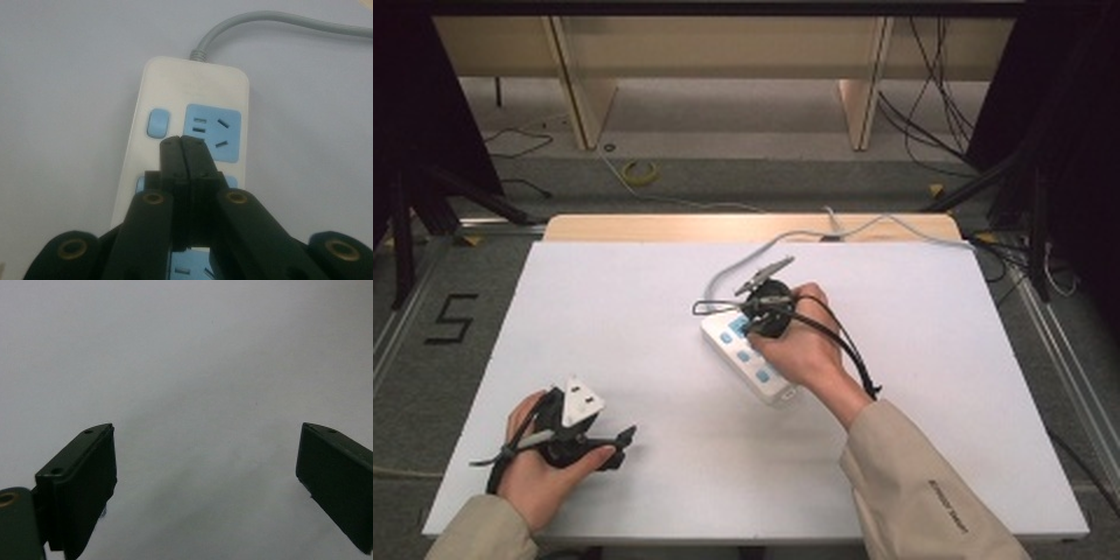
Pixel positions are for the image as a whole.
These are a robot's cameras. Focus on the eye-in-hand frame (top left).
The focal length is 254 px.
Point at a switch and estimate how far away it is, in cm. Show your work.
Position in the image: (159, 123)
Endpoints: (155, 138), (161, 109)
Size in pixels = √((161 - 155)² + (138 - 109)²) = 30 px
Physical size ≈ 1.9 cm
Distance from the camera = focal length · physical size / size in pixels = 254 · 1.9 / 30 = 16.1 cm
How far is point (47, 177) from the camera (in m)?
0.171
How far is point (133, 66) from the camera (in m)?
0.203
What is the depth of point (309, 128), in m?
0.192
